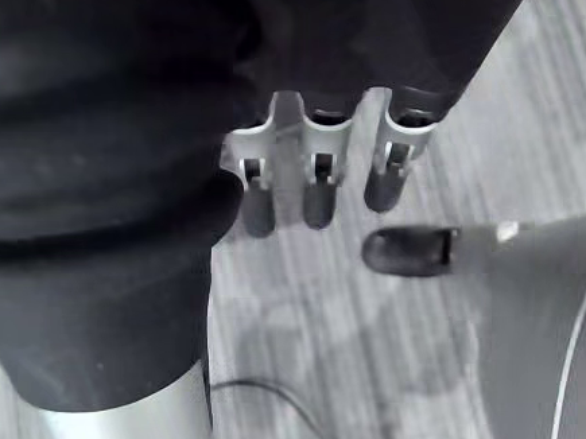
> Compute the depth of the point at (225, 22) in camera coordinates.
5.6 cm
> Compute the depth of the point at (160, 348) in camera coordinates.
6.3 cm
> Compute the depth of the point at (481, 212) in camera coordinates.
53.0 cm
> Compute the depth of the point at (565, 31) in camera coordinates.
54.8 cm
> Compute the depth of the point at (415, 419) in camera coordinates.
50.6 cm
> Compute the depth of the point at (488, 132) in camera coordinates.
55.0 cm
